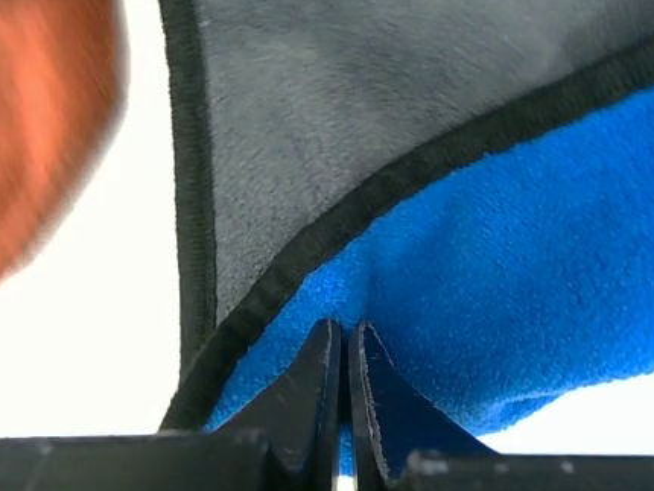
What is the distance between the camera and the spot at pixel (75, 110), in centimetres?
~14cm
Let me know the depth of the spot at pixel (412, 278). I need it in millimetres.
~126mm
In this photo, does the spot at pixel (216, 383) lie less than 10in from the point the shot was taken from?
yes
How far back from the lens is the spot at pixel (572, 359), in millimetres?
~117mm
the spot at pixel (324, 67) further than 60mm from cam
yes
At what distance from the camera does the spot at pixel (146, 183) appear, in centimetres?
~15cm
